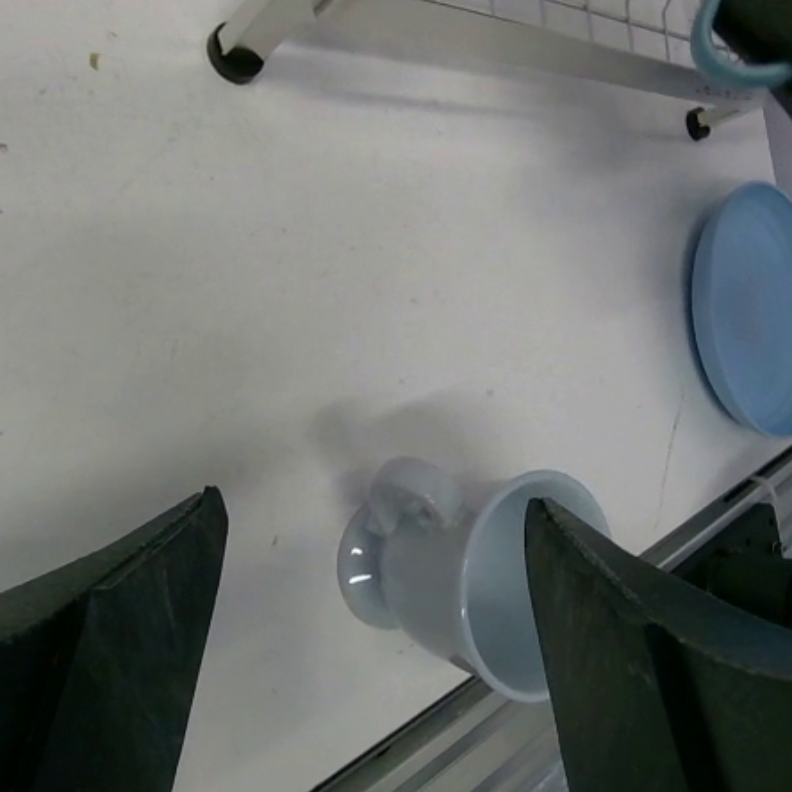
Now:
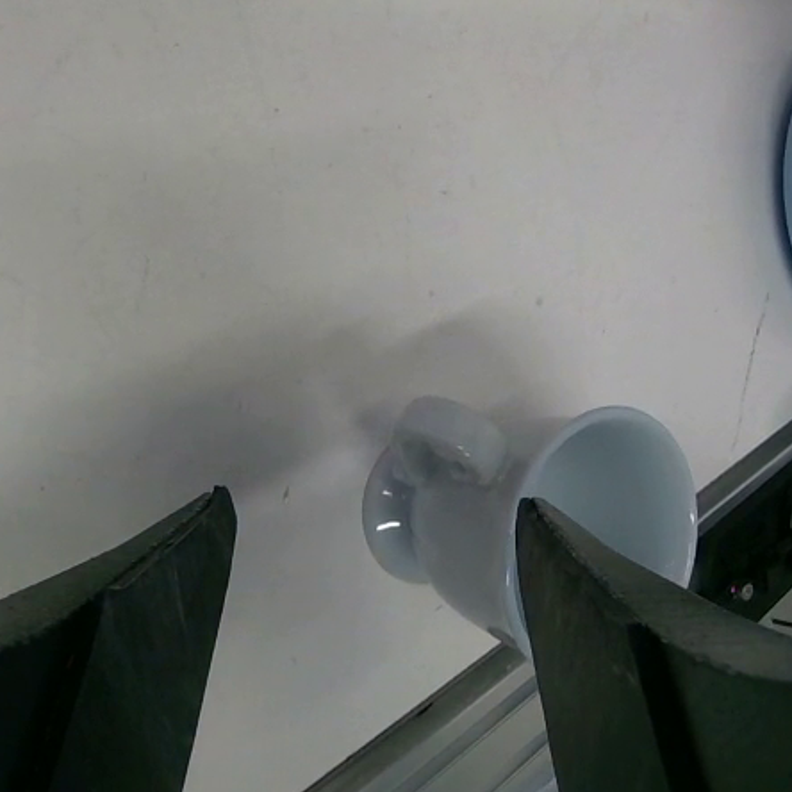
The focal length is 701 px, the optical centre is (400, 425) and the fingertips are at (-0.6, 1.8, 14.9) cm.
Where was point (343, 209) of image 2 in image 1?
[332, 309]
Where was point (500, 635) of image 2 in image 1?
[464, 665]
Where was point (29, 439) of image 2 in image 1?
[71, 482]
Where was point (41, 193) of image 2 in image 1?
[100, 285]
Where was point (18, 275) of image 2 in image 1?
[76, 348]
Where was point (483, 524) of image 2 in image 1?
[444, 565]
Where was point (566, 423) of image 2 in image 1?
[507, 482]
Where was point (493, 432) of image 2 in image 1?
[452, 486]
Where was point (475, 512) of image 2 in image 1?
[437, 555]
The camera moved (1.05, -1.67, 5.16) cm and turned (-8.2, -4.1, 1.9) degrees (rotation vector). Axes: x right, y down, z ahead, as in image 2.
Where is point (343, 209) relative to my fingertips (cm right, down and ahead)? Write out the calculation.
Same point in image 1: (332, 309)
Lens distortion: small
With the camera's turn undone = (332, 309) rotated by (8.2, 4.1, -1.9) degrees = (375, 205)
Disparity in x = 375 - 343 = 32 px
Pixels from centre = 375 - 400 = -25 px
Depth = (focal length * move right - pixels from centre * move ahead) / disparity = (701 * 1.05 - (-25) * 5.16) / 32 = (736.05 - (-129)) / 32 = 865.05 / 32 = 27.0 cm
Right of the camera = (x - centre x) * depth / focal length = (343 - 400) * 27.0 / 701 = -2.2 cm
Down from the camera = (y - centre y) * depth / focal length = (209 - 425) * 27.0 / 701 = -8.3 cm
From the fingertips = (right, down, depth) - fingertips = (-2.2, -8.3, 27.0) - (-0.6, 1.8, 14.9) = (-1.6, -10.1, 12.1) cm
If I closed now, would that point be between the fingertips? no
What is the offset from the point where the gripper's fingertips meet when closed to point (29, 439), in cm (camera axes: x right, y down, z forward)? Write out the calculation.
Same point in image 1: (71, 482)
Lens distortion: small
With the camera's turn undone = (71, 482) rotated by (8.2, 4.1, -1.9) degrees = (131, 391)
Disparity in x = 131 - 29 = 102 px
Pixels from centre = 131 - 400 = -269 px
Depth = (focal length * move right - pixels from centre * move ahead) / disparity = (701 * 1.05 - (-269) * 5.16) / 102 = (736.05 - (-1388.04)) / 102 = 2124.09 / 102 = 20.8 cm
Right of the camera = (x - centre x) * depth / focal length = (29 - 400) * 20.8 / 701 = -11.0 cm
Down from the camera = (y - centre y) * depth / focal length = (439 - 425) * 20.8 / 701 = 0.4 cm
From the fingertips = (right, down, depth) - fingertips = (-11.0, 0.4, 20.8) - (-0.6, 1.8, 14.9) = (-10.4, -1.4, 5.9) cm
If I closed now, would that point be between the fingertips? no
